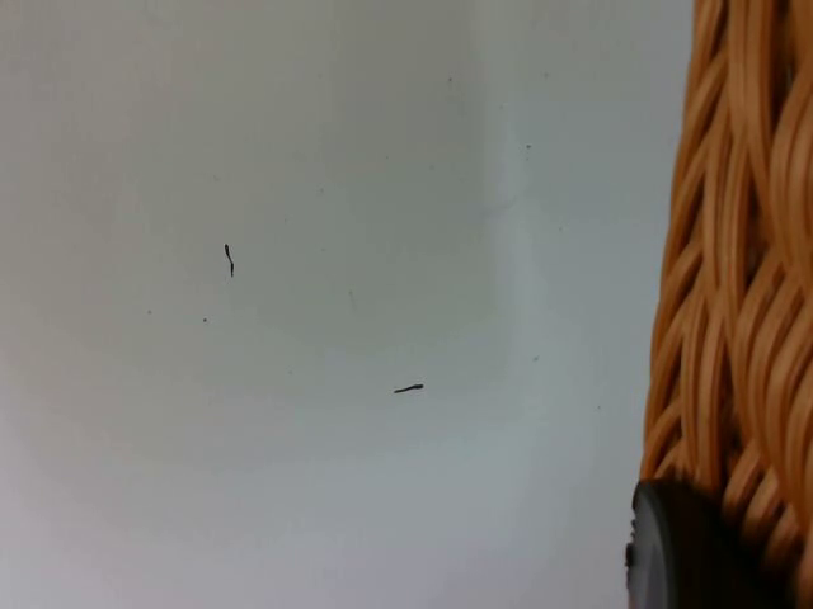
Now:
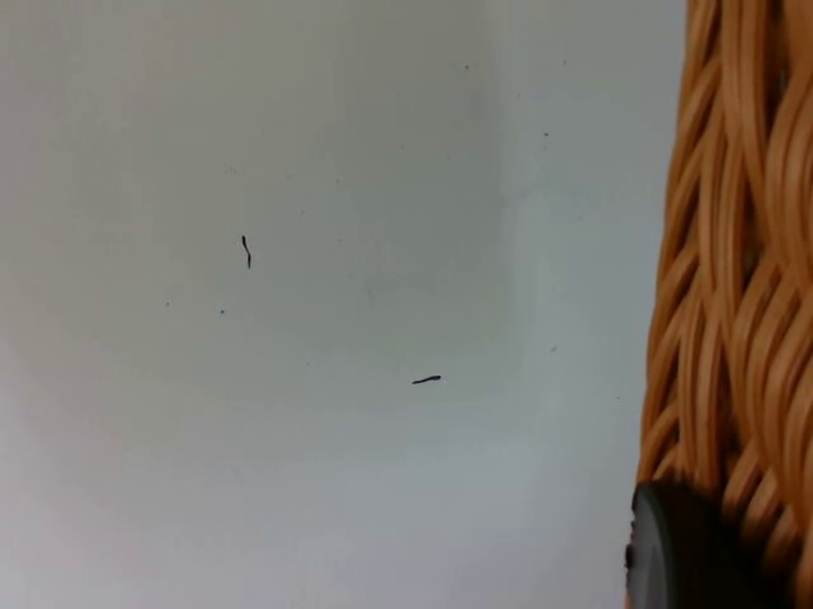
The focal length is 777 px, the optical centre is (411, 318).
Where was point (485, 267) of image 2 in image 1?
[469, 276]
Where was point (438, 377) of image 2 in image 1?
[421, 386]
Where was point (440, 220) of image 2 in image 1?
[424, 230]
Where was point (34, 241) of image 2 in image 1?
[20, 249]
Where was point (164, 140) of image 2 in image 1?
[150, 149]
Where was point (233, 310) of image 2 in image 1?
[218, 318]
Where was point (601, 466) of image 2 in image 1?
[582, 473]
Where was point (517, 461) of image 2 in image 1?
[500, 468]
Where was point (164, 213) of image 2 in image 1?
[150, 222]
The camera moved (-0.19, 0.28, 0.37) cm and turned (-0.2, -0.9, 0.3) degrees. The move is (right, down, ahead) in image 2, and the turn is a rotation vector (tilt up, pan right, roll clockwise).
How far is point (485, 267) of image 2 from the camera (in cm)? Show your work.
Match in image 1: (469, 276)
Lens distortion: small
Without the rotation = (469, 276) rotated by (0.2, 0.9, -0.3) degrees = (481, 273)
Shift in y = 273 − 267 = 6 px, too small to triangulate
Depth by eye ≈ 36.5 cm
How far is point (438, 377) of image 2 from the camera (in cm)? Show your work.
Match in image 1: (421, 386)
Lens distortion: small
Without the rotation = (421, 386) rotated by (0.2, 0.9, -0.3) degrees = (434, 383)
Shift in y = 383 − 377 = 6 px, too small to triangulate
Depth by eye ≈ 36.5 cm
